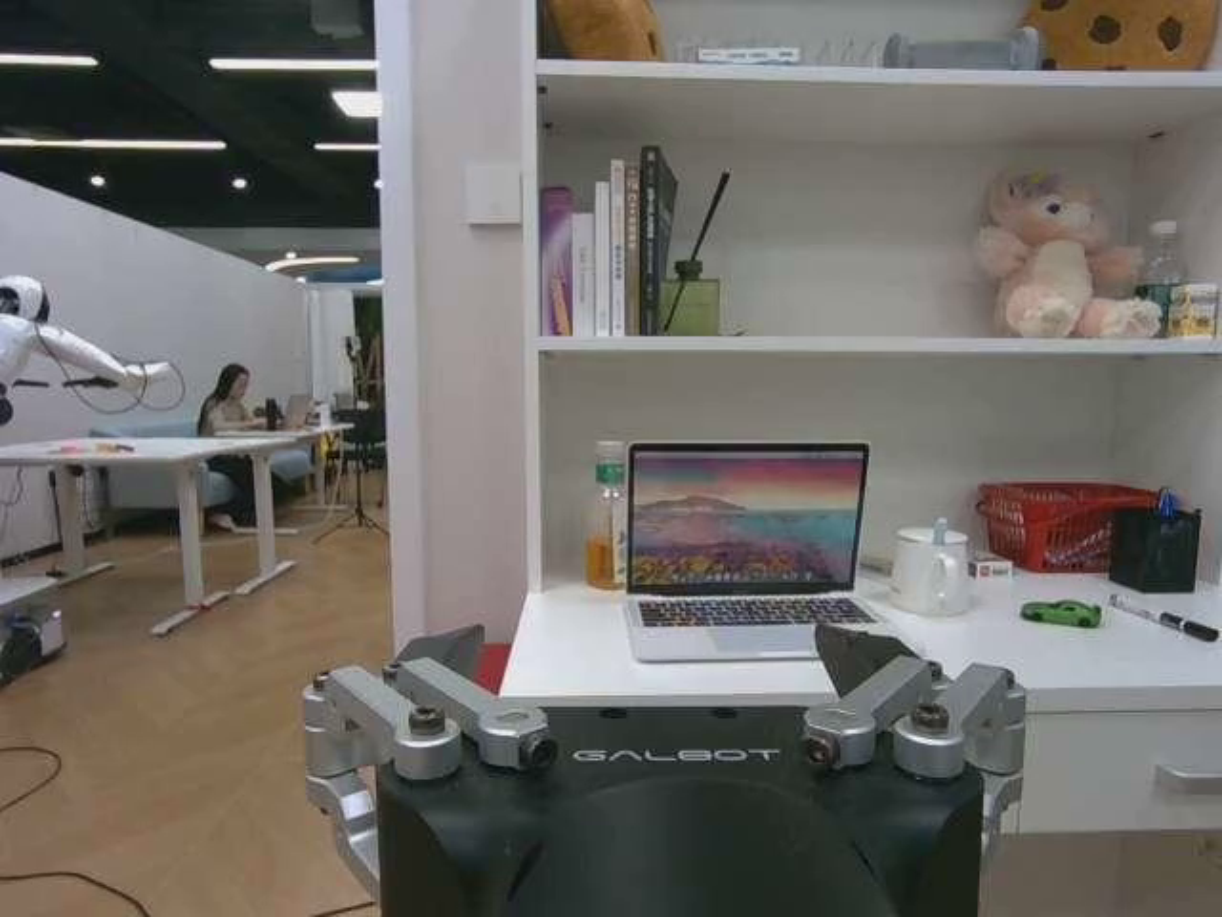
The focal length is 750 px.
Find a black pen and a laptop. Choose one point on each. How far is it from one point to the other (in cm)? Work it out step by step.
Black pen: at (1194, 631), depth ~ 84.3 cm
Laptop: at (745, 530), depth ~ 95.1 cm
Difference across the image ~ 50.3 cm
Depth difference = 95.1 - 84.3 = 10.8 cm
Total distance = sqrt(difference across the image**2 + depth difference**2) = sqrt(50.3**2 + 10.8**2) = 51.4 cm
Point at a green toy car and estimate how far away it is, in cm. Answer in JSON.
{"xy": [1066, 612], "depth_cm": 88.3}
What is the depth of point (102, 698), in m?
2.490
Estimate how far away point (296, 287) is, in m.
7.430
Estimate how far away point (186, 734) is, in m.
2.245
